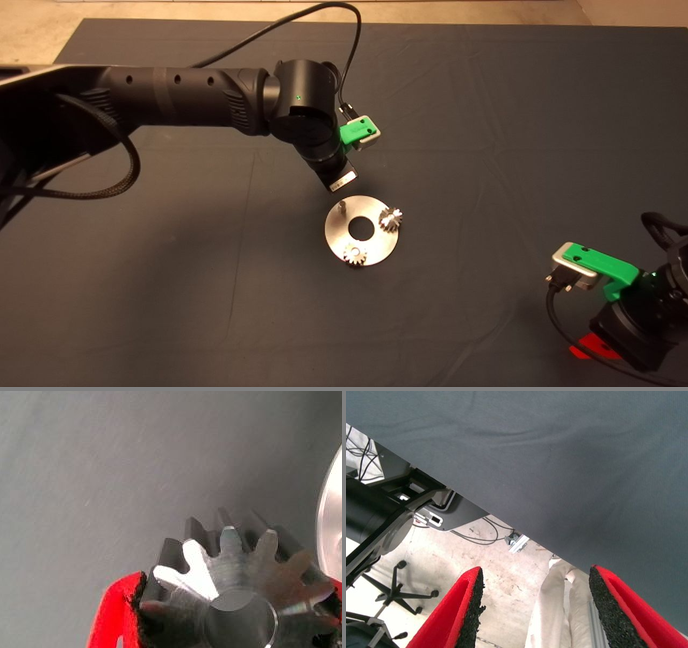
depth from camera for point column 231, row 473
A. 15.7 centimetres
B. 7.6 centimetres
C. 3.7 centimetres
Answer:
A
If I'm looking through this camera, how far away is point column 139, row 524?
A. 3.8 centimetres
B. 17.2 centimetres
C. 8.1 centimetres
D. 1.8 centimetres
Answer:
B
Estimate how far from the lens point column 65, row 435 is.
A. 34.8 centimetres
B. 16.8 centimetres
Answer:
B
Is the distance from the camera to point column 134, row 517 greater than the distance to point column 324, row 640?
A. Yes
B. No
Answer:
A
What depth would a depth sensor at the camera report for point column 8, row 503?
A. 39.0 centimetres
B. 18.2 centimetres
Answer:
B
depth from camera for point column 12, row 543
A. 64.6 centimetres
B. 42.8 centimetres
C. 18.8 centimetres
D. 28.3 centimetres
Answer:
C
